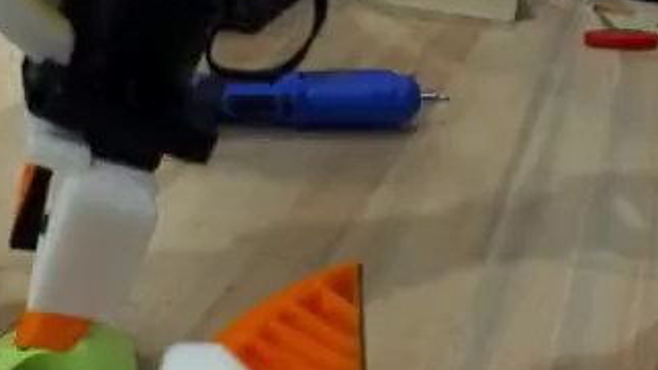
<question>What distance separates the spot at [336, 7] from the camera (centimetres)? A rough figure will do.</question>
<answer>86 centimetres</answer>
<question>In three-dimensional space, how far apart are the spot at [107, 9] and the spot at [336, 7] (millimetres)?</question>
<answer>595 millimetres</answer>
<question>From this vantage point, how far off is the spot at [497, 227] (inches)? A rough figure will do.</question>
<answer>20 inches</answer>
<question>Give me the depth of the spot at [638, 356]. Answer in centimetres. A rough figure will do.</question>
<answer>40 centimetres</answer>
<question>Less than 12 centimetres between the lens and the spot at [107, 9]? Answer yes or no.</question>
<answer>no</answer>
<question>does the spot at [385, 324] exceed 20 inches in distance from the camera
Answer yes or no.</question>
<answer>no</answer>
